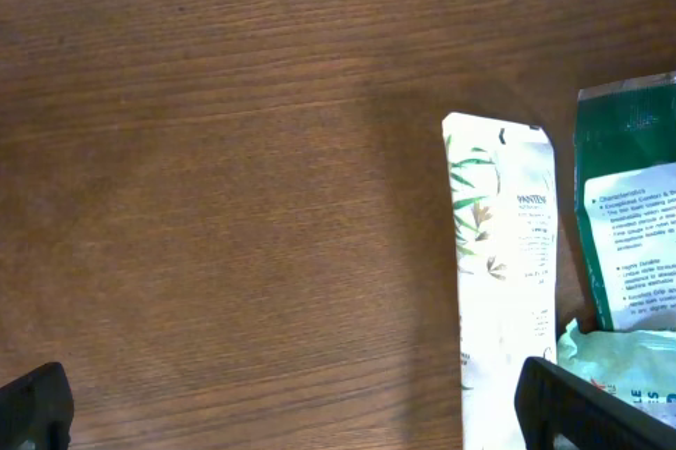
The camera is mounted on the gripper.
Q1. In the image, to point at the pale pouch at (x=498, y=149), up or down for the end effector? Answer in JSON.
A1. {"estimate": "up"}

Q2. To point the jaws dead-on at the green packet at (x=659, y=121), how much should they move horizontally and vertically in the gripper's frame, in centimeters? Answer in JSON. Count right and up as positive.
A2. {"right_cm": 18.1, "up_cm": 2.1}

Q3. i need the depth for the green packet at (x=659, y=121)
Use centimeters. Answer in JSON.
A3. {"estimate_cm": 22.2}

